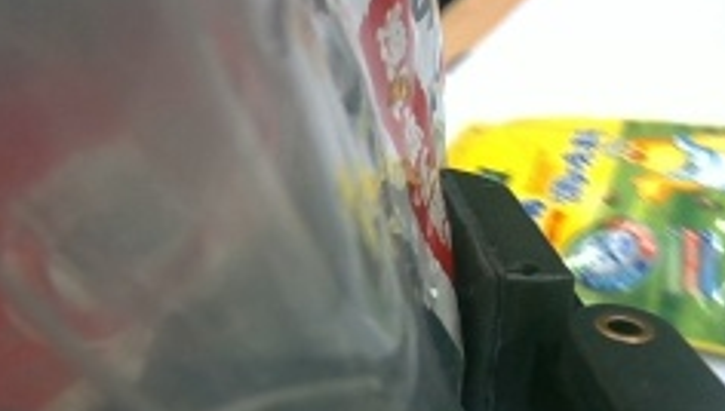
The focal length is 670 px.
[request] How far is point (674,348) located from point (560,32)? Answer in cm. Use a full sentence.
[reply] Point (560,32) lies at a distance from point (674,348) of about 49.7 centimetres.
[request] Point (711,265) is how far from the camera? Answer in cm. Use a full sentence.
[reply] From the viewpoint of this photo, point (711,265) is 29.3 centimetres away.
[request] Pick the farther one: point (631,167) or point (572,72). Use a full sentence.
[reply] Ranking point (631,167) and point (572,72) by depth, the farther comes out as point (572,72).
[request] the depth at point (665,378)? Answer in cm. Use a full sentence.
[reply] The depth of point (665,378) is 6.1 centimetres.
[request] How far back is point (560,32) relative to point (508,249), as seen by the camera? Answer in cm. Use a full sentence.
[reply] The depth of point (560,32) exceeds that of point (508,249) by 44.7 centimetres.
